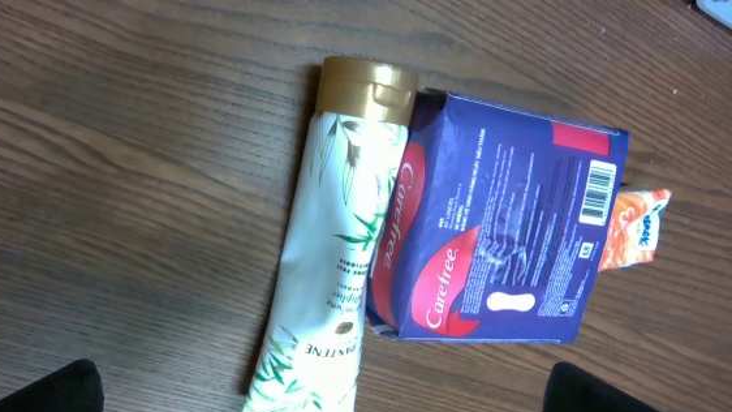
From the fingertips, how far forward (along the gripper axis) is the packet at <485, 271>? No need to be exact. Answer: Roughly 11 cm.
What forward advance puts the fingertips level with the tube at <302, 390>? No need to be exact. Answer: Roughly 10 cm.
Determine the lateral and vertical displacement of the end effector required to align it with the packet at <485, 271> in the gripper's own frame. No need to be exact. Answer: Right 8 cm and down 4 cm.
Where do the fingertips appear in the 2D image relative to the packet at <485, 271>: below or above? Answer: Below.
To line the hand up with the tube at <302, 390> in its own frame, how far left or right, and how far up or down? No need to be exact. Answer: Left 1 cm and down 10 cm.
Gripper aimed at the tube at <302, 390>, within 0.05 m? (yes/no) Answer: No.
